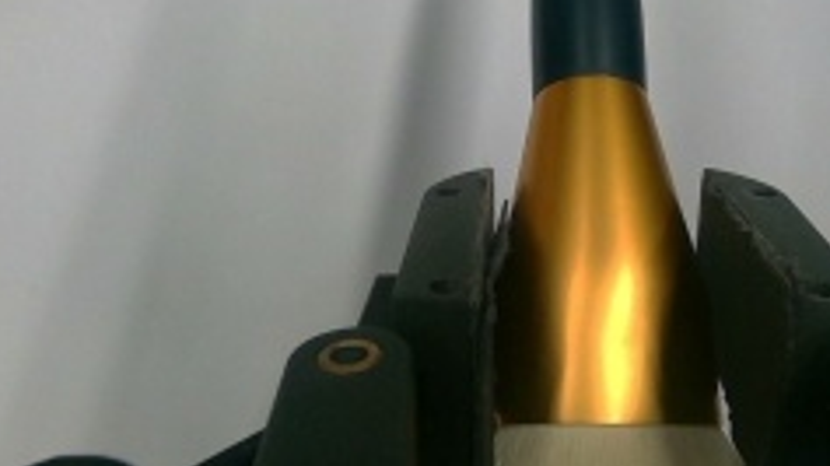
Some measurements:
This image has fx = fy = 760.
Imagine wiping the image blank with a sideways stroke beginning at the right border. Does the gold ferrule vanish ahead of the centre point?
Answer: yes
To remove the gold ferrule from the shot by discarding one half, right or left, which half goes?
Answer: right
